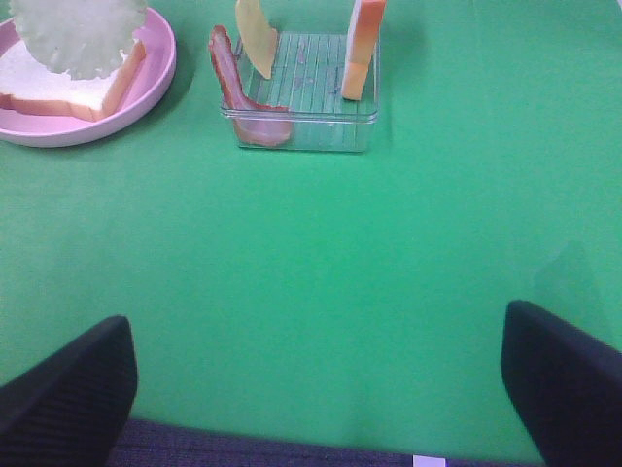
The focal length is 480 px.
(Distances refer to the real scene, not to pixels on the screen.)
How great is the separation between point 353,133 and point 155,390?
252 millimetres

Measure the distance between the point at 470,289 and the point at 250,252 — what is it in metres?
0.169

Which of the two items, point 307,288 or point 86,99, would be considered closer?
point 307,288

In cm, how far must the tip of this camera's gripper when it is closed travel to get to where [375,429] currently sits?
21.7

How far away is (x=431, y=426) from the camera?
307 mm

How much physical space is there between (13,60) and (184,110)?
0.174m

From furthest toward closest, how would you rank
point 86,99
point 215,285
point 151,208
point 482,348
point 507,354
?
1. point 86,99
2. point 151,208
3. point 215,285
4. point 482,348
5. point 507,354

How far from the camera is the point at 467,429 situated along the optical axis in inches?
12.03

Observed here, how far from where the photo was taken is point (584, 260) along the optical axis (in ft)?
1.212

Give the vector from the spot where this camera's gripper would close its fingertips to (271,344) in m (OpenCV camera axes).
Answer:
(-0.027, 0.058, 0.219)

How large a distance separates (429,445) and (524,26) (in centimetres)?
44.3

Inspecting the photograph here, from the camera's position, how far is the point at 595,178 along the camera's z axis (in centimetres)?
41.2

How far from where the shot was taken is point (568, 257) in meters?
0.371

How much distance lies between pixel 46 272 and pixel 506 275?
35.0 cm

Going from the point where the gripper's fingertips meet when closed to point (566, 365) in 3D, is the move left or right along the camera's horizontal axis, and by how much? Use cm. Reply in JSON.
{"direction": "right", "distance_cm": 4.9}

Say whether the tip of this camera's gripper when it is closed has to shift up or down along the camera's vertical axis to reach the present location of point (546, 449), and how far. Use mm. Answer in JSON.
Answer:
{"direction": "down", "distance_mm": 18}

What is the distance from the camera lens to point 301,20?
548 mm

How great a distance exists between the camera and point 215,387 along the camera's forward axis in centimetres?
32.5

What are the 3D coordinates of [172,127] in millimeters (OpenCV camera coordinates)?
(-130, -83, 460)

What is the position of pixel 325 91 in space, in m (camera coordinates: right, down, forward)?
(0.014, -0.123, 0.480)

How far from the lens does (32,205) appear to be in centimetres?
41.3

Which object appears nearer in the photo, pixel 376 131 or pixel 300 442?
pixel 300 442

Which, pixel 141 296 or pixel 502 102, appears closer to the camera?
pixel 141 296

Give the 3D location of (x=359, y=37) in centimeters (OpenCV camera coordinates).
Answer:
(3.9, -14.5, 39.7)

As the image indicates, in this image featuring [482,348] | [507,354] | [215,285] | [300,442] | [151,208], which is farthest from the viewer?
[151,208]

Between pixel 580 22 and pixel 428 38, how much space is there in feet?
0.550

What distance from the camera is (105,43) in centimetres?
45.1
